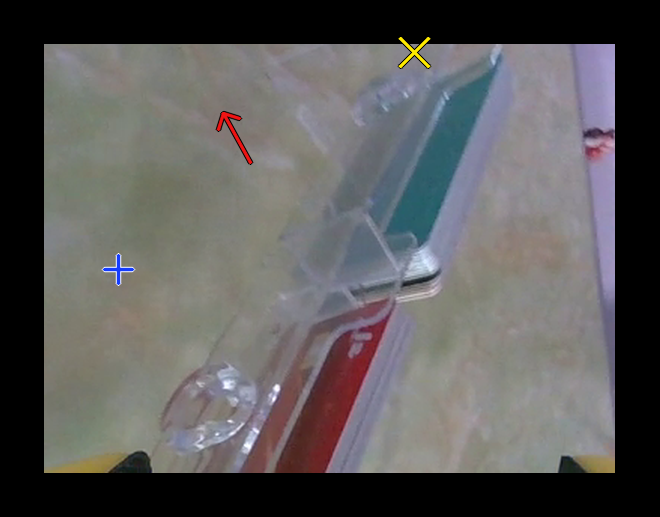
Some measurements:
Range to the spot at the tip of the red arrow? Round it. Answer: Approx. 23 centimetres
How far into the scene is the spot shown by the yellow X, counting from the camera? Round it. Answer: Approx. 34 centimetres
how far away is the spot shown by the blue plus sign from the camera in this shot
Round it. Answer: Approx. 19 centimetres
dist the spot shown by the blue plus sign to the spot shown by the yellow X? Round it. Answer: Approx. 22 centimetres
